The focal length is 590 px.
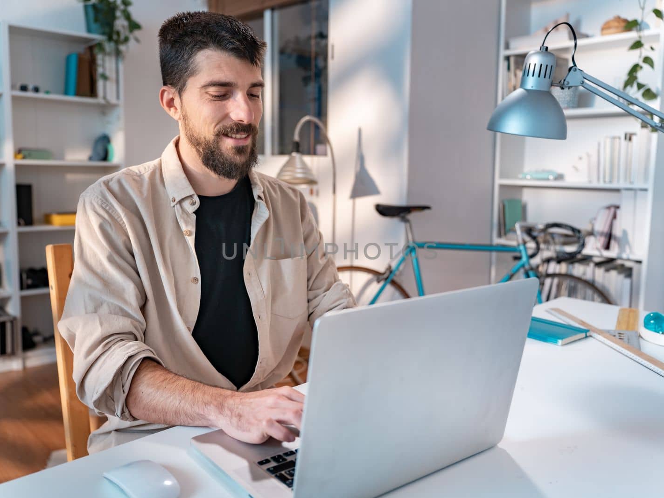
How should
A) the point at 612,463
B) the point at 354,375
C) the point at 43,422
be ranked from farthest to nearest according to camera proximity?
the point at 43,422, the point at 612,463, the point at 354,375

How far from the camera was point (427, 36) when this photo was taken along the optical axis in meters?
3.19

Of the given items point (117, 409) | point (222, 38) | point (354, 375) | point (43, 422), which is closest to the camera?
point (354, 375)

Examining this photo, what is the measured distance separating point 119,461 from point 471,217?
9.86 ft

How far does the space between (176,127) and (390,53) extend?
1857 mm

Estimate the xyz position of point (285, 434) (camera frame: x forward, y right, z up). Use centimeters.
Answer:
(84, -7, -27)

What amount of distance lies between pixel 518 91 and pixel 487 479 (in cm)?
75

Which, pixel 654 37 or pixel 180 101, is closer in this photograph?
pixel 180 101

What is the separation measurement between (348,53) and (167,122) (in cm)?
158

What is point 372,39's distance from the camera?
130 inches

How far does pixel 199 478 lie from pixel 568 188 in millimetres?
3318

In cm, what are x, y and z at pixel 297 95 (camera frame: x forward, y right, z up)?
(394, -23, 103)

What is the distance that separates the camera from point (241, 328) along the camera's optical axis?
1.41 m

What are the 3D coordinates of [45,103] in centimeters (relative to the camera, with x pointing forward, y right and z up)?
(383, -186, 95)

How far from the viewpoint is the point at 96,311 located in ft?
3.74

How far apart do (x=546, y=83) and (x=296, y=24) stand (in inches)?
119

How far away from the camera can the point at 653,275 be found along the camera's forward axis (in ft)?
10.2

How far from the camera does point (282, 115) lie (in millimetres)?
4084

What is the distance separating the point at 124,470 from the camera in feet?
2.59

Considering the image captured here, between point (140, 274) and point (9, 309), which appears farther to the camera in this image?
point (9, 309)

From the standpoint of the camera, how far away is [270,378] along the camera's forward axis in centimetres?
147

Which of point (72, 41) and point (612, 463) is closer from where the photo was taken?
point (612, 463)

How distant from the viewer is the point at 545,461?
89 cm
